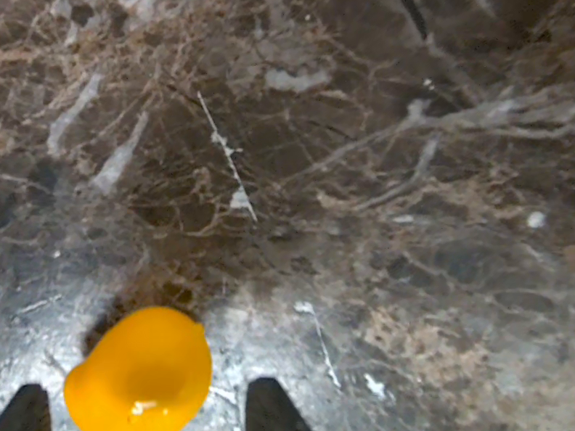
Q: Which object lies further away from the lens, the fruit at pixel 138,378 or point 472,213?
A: Point 472,213.
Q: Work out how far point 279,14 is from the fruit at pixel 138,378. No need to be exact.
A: About 9 centimetres apart.
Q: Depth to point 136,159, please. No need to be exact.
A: Estimated at 12 centimetres.
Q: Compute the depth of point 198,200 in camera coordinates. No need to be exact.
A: Close to 13 centimetres.
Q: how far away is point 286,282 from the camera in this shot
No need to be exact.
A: Roughly 14 centimetres.
